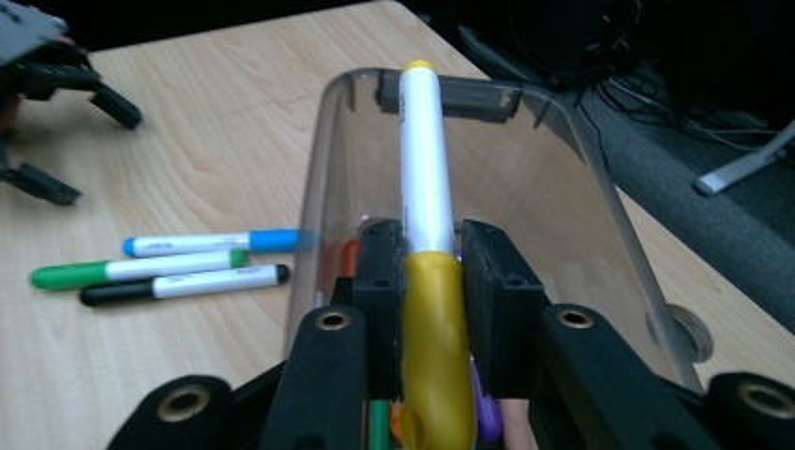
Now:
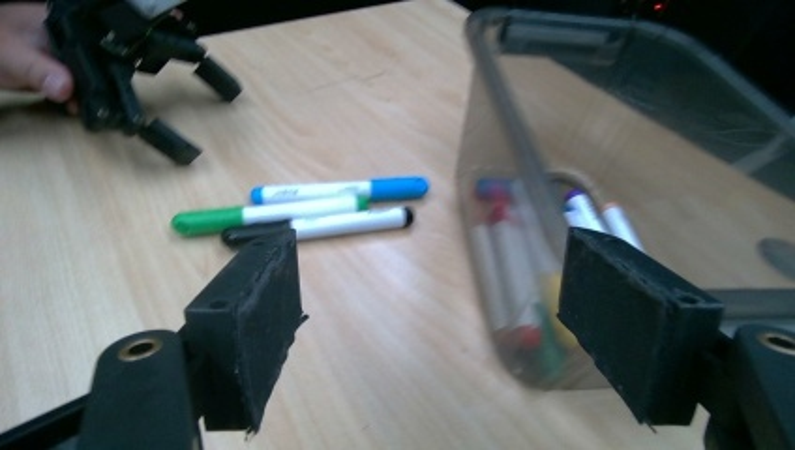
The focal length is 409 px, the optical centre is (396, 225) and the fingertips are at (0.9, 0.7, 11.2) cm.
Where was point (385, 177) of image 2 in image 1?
[268, 228]
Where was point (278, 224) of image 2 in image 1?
[144, 281]
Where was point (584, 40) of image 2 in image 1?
[469, 100]
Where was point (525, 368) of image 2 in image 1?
out of view
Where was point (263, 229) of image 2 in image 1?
[127, 287]
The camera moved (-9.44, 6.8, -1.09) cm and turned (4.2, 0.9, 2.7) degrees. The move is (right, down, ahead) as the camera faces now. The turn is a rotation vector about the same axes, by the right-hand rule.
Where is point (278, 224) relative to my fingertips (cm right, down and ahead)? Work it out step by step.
In image 1: (144, 281)
Lens distortion: small
Without the rotation = (144, 281) rotated by (-4.2, -0.9, -2.7) degrees = (135, 325)
Parallax in x = 135 - 278 = -143 px
Pixels from centre = 135 - 396 = -261 px
Depth = (focal length × move right - pixels from centre × move ahead) / parallax = (409 × (-9.44) - (-261) × (-1.09)) / (-143) = (-3860.96 - 284.49) / (-143) = -4145.45 / (-143) = 29.0 cm
Right of the camera = (x - centre x) × depth / focal length = (278 - 396) × 29.0 / 409 = -8.4 cm
Down from the camera = (y - centre y) × depth / focal length = (224 - 225) × 29.0 / 409 = -0.1 cm
From the fingertips = (right, down, depth) - fingertips = (-8.4, -0.1, 29.0) - (0.9, 0.7, 11.2) = (-9.3, -0.8, 17.8) cm
If I closed now, would that point be between the fingertips? no
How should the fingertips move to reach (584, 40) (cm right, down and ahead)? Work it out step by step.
In image 1: (469, 100)
Lens distortion: small
Without the rotation = (469, 100) rotated by (-4.2, -0.9, -2.7) degrees = (456, 129)
Parallax in x = 456 - 584 = -128 px
Pixels from centre = 456 - 396 = 60 px
Depth = (focal length × move right - pixels from centre × move ahead) / parallax = (409 × (-9.44) - 60 × (-1.09)) / (-128) = (-3860.96 - (-65.4)) / (-128) = -3795.56 / (-128) = 29.7 cm
Right of the camera = (x - centre x) × depth / focal length = (584 - 396) × 29.7 / 409 = 13.7 cm
Down from the camera = (y - centre y) × depth / focal length = (40 - 225) × 29.7 / 409 = -13.4 cm
From the fingertips = (right, down, depth) - fingertips = (13.7, -13.4, 29.7) - (0.9, 0.7, 11.2) = (12.8, -14.1, 18.5) cm
If I closed now, would that point be between the fingertips? no
